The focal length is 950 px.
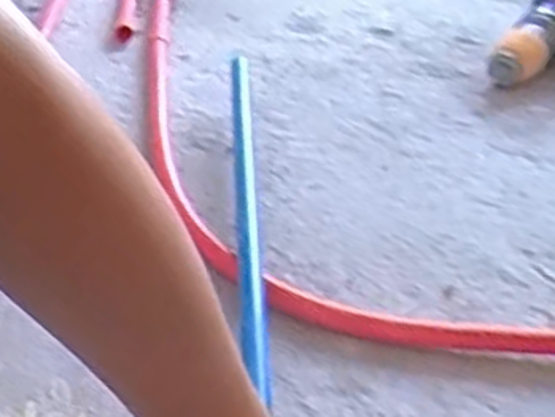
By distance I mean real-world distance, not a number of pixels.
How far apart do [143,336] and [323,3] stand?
3.457ft

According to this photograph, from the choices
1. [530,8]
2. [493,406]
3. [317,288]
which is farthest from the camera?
[530,8]

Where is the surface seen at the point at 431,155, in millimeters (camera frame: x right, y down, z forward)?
(160, -56, 1028)

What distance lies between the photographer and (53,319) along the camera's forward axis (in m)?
0.395

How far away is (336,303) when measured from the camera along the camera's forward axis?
797mm

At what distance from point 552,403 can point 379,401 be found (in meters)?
0.128

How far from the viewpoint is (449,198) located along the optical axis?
0.956m

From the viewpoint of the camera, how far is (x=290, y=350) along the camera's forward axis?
74.6 cm

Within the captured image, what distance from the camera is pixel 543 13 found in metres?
1.220

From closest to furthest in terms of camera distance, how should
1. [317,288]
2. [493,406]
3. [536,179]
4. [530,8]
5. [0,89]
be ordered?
1. [0,89]
2. [493,406]
3. [317,288]
4. [536,179]
5. [530,8]

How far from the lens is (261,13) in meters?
1.311

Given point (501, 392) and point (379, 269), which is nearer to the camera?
point (501, 392)

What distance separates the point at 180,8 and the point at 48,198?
3.322ft

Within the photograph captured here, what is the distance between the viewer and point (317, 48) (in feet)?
4.060

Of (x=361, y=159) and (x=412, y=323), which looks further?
(x=361, y=159)

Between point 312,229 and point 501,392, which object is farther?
point 312,229

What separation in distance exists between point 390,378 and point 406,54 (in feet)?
1.956

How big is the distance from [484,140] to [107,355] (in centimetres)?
72.8

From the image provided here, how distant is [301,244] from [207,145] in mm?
207

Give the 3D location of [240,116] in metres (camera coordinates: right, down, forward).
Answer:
(-0.038, -0.093, 0.968)

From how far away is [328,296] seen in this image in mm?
807

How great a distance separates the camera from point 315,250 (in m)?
0.858

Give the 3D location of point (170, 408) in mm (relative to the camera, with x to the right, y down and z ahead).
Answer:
(-45, 84, 403)
